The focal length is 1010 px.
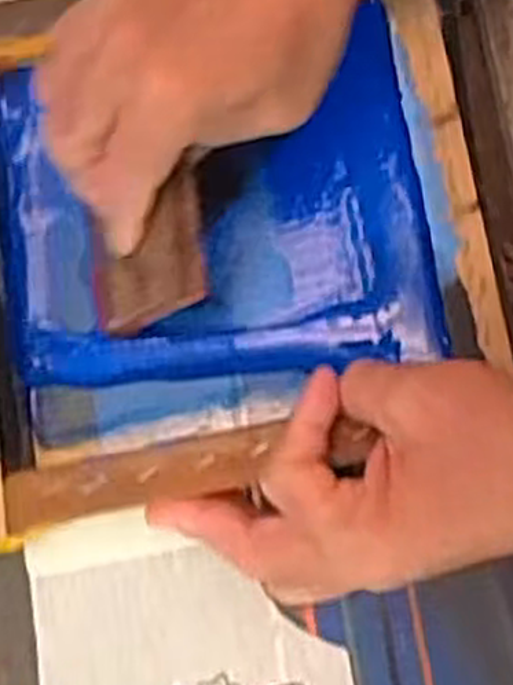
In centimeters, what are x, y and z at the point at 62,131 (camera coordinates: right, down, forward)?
(-8.0, -8.8, 41.9)

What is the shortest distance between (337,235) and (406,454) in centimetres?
13.8

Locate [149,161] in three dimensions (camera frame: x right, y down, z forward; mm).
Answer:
(-42, -72, 398)

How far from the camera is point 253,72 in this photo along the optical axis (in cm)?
37.8

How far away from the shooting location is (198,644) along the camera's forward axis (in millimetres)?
487

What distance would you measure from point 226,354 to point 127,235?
0.092m

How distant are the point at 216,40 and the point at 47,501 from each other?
209mm

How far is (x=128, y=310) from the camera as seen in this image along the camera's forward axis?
1.483 ft

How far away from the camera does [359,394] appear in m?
0.425

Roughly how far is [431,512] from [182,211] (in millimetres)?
155

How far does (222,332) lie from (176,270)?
69 mm

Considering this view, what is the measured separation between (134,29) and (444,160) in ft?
0.509

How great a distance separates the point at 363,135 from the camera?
491mm

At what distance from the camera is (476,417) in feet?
1.304

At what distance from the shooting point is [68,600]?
496mm

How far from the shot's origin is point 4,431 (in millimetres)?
472

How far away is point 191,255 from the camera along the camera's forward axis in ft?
1.401

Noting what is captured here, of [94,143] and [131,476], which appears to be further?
[131,476]

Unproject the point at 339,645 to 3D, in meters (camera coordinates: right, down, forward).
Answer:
(0.039, 0.133, 0.481)
